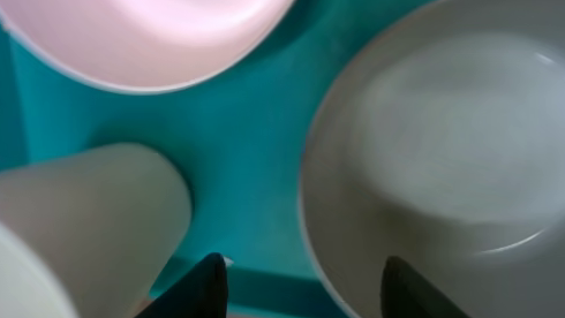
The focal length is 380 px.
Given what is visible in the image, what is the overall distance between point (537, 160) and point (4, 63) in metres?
0.239

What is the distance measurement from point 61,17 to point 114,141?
0.216 feet

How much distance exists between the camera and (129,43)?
0.140 metres

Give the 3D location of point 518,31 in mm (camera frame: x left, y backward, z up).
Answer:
(-79, -118, 43)

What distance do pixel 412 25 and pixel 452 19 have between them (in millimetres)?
13

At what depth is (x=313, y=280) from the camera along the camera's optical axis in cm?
18.1

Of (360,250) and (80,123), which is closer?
(360,250)

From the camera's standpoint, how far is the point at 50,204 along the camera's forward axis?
114 millimetres

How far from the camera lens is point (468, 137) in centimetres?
14.1

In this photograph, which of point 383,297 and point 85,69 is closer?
point 383,297

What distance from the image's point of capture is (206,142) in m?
0.171

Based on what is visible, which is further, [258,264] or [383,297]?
[258,264]

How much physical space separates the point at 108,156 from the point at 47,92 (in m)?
0.057

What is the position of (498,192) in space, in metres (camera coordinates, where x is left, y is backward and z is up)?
(-0.087, -0.146, -0.014)

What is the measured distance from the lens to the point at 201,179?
0.585 feet

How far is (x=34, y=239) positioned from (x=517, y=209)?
166mm

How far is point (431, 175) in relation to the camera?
0.489 ft

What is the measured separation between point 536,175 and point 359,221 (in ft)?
0.235

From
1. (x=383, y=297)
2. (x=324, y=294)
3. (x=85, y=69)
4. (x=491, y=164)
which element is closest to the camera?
(x=383, y=297)

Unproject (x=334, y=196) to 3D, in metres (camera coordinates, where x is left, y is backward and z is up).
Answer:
(-0.020, -0.141, -0.014)

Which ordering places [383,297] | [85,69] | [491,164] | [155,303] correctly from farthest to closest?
[491,164], [85,69], [383,297], [155,303]

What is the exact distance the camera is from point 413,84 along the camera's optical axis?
13.7cm

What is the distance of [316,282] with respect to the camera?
0.181m
